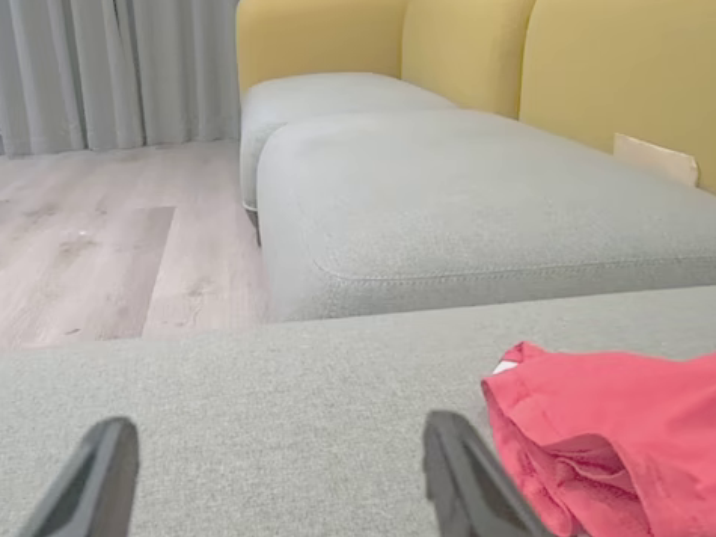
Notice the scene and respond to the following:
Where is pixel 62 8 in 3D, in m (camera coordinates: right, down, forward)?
(-1.423, -1.250, 3.576)

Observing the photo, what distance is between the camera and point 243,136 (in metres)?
2.06

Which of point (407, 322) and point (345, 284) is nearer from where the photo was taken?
point (407, 322)

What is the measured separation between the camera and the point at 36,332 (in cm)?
146.2

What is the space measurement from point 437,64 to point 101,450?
2.40 meters

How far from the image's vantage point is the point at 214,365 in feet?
1.51

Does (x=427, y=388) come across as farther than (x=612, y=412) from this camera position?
Yes

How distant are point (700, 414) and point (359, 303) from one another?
0.45m

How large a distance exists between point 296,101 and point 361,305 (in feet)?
4.88

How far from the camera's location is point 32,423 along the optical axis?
15.39 inches

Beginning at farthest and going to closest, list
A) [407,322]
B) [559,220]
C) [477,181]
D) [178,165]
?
[178,165], [477,181], [559,220], [407,322]

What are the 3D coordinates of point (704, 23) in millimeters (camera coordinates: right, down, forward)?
(470, -331, 1108)

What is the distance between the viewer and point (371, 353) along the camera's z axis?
463mm

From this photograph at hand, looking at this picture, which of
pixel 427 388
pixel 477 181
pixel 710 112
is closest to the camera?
pixel 427 388

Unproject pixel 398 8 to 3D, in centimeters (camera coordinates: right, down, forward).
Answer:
(13.8, -95.4, 290.8)

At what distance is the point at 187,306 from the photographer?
1598mm

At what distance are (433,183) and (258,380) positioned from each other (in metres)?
0.60

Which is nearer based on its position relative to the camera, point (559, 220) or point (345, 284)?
point (345, 284)

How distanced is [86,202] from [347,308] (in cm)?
212.7

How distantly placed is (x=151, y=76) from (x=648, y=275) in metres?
3.39

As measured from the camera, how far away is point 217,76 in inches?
149.83

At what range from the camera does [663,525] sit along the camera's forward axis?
0.778 feet

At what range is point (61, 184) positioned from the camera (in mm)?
2906
